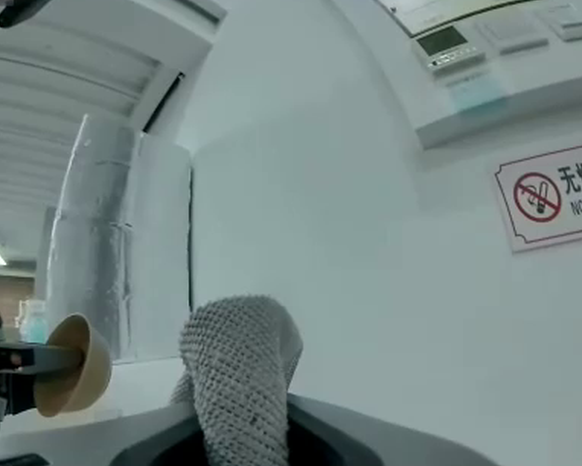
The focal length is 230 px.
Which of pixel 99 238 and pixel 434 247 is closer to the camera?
pixel 434 247

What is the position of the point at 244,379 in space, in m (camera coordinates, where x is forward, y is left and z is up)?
(0.059, 0.013, -0.044)

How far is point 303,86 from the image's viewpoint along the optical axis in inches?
20.31

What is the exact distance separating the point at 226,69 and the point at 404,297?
978 millimetres

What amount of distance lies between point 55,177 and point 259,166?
98.85 inches

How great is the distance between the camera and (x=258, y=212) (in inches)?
19.71

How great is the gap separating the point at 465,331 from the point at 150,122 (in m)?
1.856

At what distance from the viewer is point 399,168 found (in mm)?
345

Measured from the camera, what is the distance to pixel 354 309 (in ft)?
1.077

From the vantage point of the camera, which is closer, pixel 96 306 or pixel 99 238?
pixel 96 306

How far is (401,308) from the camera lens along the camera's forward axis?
0.291 meters

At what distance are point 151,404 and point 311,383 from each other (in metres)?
0.351

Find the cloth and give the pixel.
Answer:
(243, 411)

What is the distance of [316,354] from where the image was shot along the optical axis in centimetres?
33.9

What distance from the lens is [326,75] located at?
481 millimetres

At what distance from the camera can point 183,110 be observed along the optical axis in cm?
98.2

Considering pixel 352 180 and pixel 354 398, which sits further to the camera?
pixel 352 180

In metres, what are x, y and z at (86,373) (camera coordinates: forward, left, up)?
(0.128, 0.177, -0.118)
